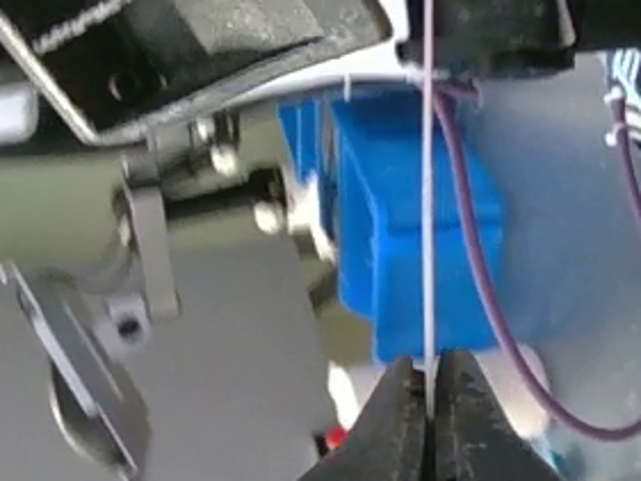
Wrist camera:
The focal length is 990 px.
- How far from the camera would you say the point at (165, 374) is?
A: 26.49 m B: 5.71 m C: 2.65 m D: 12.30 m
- C
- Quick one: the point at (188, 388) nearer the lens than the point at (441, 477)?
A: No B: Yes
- A
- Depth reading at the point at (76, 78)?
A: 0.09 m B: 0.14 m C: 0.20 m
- C
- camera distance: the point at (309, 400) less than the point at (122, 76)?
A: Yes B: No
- B
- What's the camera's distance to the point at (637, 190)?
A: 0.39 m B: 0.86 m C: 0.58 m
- C
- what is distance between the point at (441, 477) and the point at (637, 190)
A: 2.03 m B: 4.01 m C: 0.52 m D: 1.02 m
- C
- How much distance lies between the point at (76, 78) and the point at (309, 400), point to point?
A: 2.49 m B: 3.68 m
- A
